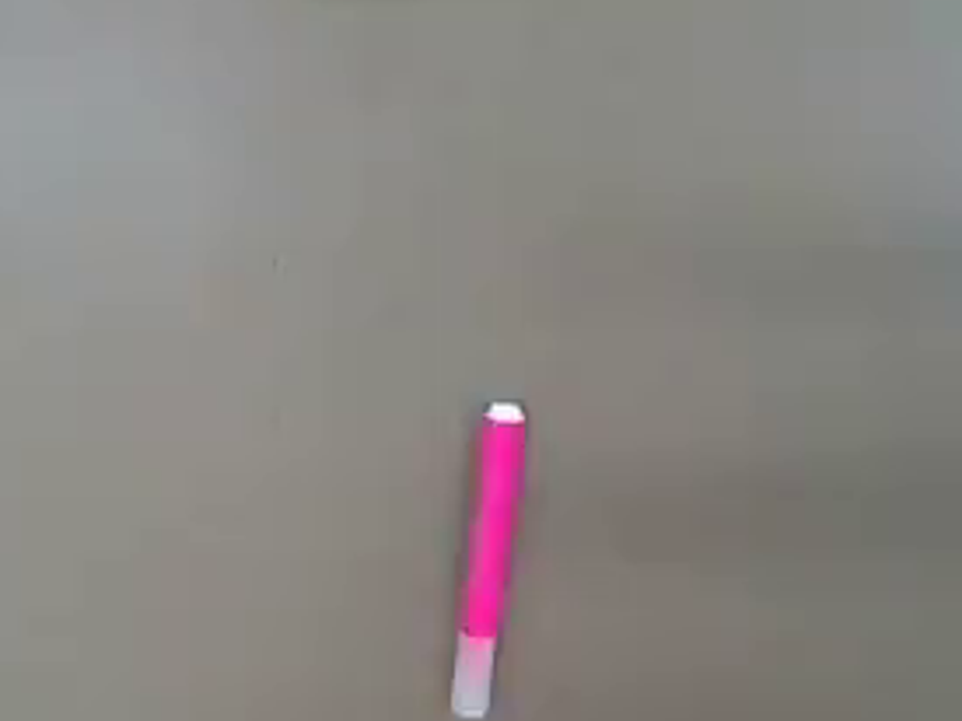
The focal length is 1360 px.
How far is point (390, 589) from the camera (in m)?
0.568
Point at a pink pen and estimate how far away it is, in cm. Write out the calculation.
Pixel: (501, 467)
Opposite edges: (473, 719), (507, 402)
Apparent span = sqrt((507 - 473)^2 + (719 - 402)^2) = 319 px
Actual span ≈ 13.5 cm
Distance = focal length * actual span / apparent span = 1360 * 13.5 / 319 = 57.6 cm
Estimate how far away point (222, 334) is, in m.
0.549
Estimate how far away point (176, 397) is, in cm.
55.5
